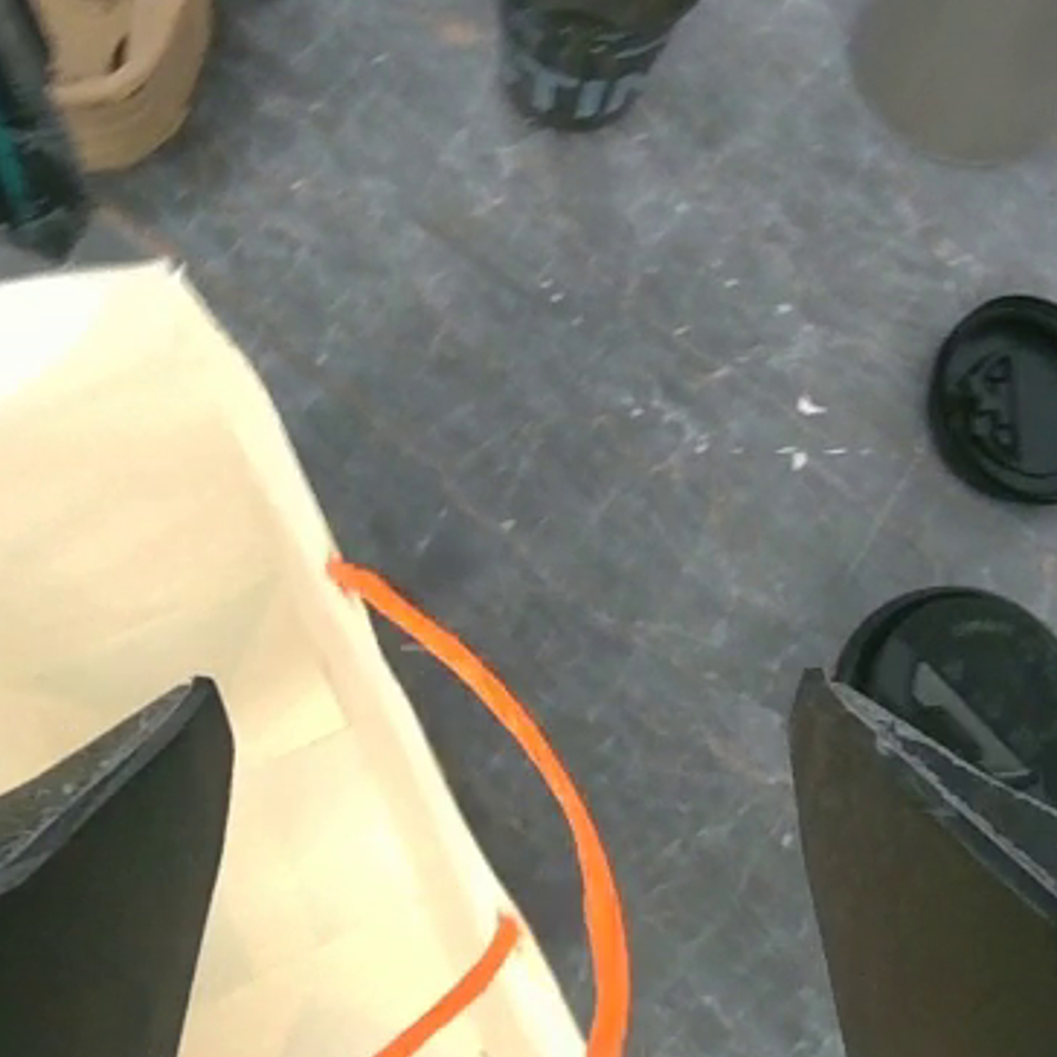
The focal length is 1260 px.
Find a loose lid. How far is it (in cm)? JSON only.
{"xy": [1029, 399], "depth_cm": 54.5}
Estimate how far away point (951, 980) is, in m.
0.096
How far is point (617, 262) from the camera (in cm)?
54.9
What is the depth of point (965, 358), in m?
0.541
